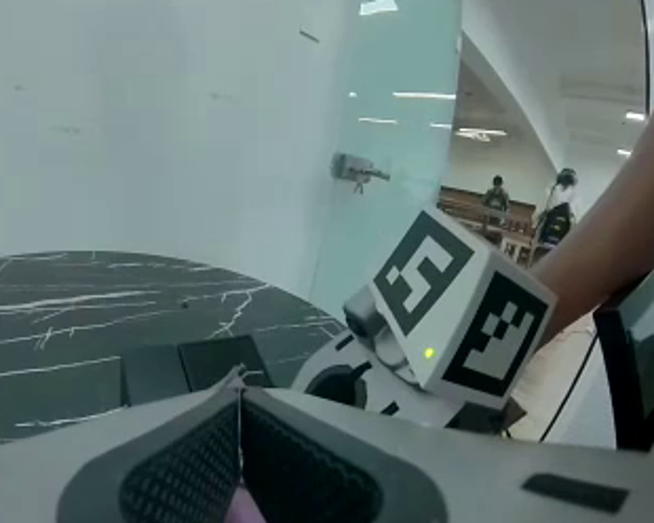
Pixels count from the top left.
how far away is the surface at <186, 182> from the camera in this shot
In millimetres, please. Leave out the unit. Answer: 750
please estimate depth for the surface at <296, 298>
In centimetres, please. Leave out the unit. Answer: 66.8
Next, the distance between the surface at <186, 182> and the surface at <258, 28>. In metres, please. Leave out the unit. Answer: 0.493
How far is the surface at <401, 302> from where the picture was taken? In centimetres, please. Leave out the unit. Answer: 16.7
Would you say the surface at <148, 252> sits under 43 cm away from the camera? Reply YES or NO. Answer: NO.
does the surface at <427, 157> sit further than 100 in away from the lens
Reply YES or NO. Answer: NO.
